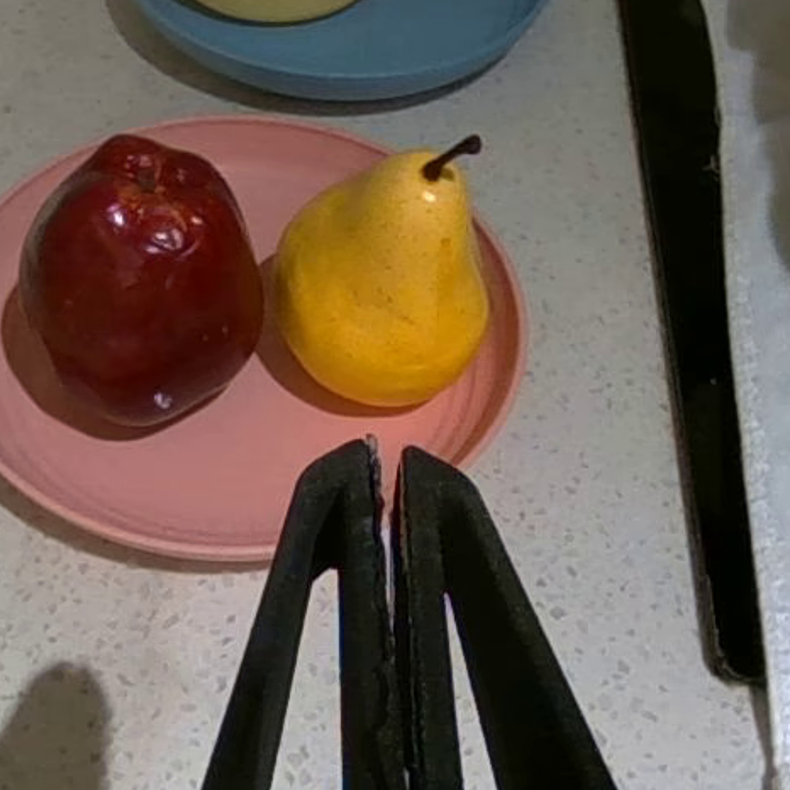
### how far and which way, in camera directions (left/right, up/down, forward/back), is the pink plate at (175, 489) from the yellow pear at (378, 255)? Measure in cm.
left: 6.3, down: 6.9, forward: 3.2

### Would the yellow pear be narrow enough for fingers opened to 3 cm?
No.

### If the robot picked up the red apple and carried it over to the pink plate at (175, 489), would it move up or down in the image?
down

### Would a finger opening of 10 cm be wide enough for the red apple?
Yes.

